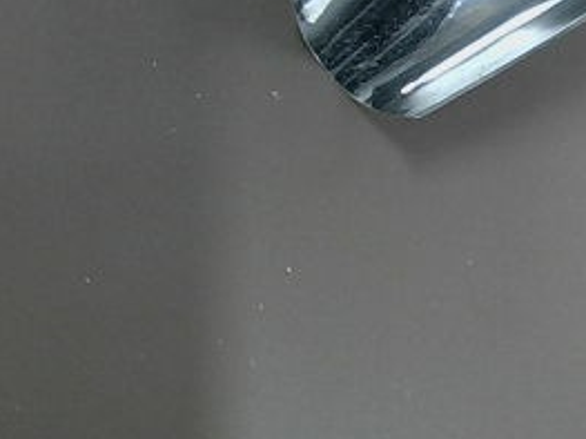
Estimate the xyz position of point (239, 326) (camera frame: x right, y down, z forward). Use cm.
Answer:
(-1.8, 3.8, 37.9)

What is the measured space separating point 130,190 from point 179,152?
0.022 metres

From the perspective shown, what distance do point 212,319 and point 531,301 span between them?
4.51 inches

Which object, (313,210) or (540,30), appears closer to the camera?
(540,30)

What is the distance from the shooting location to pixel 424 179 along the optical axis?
371 millimetres

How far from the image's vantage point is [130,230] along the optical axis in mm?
382

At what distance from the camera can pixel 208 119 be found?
37.8 cm

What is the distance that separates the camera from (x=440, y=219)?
371 millimetres

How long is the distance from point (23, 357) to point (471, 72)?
7.35 inches

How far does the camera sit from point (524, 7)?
34.5 centimetres

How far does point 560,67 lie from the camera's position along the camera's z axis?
36.5cm

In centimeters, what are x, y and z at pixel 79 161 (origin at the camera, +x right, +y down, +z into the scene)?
(-7.5, -2.1, 38.3)

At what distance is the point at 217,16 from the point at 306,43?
34 mm

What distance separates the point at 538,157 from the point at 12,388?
0.203m

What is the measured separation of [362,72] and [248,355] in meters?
0.109

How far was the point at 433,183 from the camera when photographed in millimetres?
371

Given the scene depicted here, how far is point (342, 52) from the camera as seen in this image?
363mm

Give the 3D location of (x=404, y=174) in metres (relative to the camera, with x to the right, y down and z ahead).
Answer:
(0.040, -0.016, 0.372)

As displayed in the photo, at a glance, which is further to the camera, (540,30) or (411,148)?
(411,148)

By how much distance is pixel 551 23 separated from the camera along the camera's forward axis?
0.344 meters
